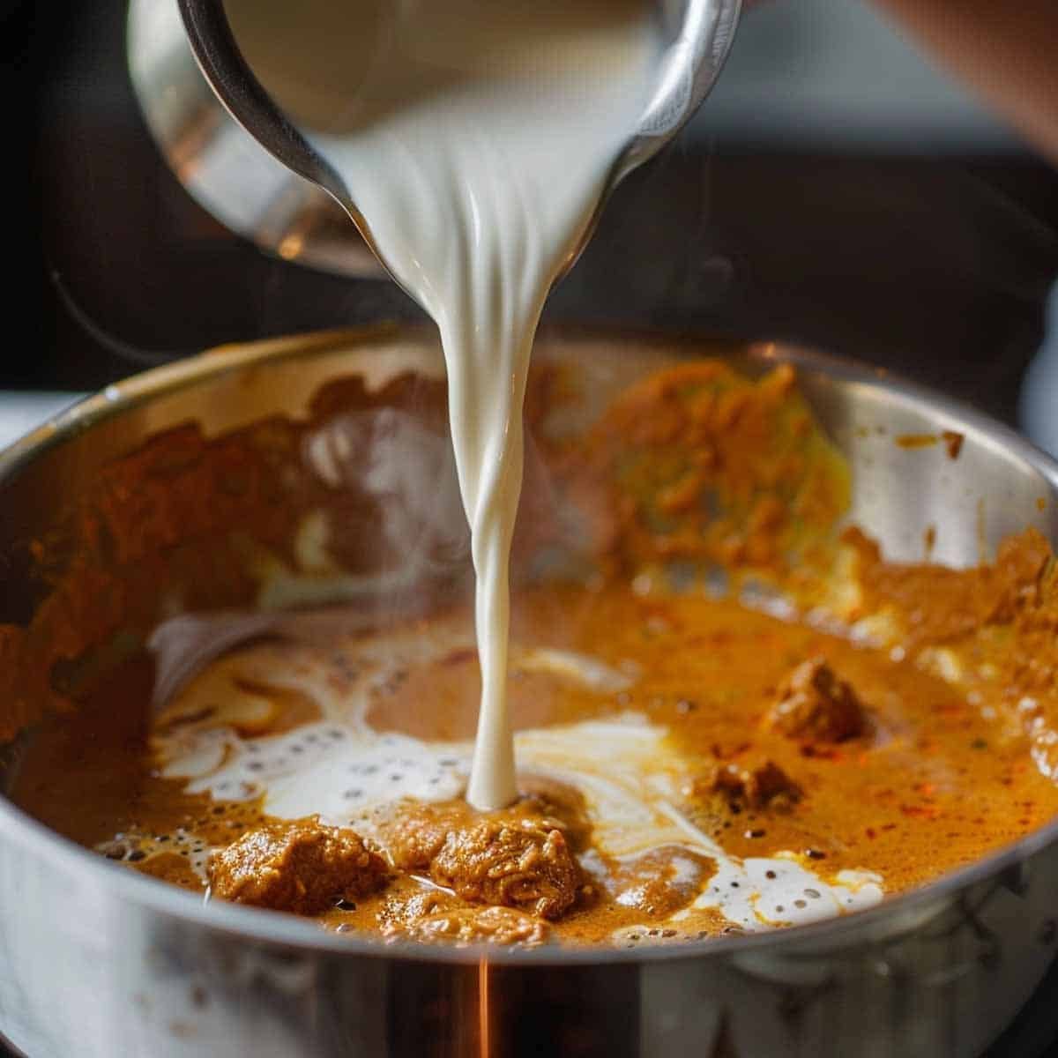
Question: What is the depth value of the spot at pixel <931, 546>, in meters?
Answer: 0.634 meters

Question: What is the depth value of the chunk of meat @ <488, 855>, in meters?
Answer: 0.506 meters

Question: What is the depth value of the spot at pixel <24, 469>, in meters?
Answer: 0.573 meters

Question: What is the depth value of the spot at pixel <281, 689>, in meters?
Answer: 0.610 meters

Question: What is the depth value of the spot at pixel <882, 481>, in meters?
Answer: 0.645 meters

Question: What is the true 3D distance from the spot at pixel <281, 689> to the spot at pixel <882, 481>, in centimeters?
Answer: 18.2 centimeters

